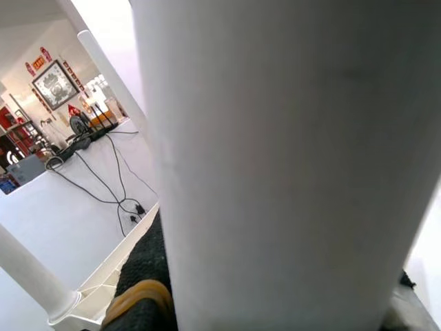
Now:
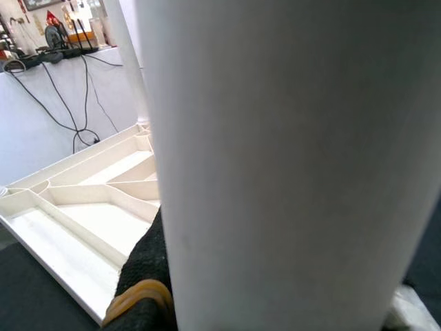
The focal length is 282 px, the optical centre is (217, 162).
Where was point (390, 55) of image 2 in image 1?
out of view
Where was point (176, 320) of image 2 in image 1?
on the gripper
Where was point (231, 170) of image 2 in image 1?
out of view
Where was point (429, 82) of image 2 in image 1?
out of view
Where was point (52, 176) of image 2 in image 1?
[116, 260]
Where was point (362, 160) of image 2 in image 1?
out of view
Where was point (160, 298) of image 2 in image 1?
on the gripper
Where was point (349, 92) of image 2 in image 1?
out of view
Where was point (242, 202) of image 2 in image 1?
out of view
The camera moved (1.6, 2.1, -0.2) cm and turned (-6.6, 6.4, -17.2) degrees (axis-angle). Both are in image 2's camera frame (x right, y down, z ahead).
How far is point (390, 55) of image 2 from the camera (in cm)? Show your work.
Match in image 1: out of view, so can't triangulate
Estimated depth ≈ 3.9 cm
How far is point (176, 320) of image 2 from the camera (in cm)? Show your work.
Match in image 1: it moves with the camera, so can't triangulate
Estimated depth ≈ 6.7 cm
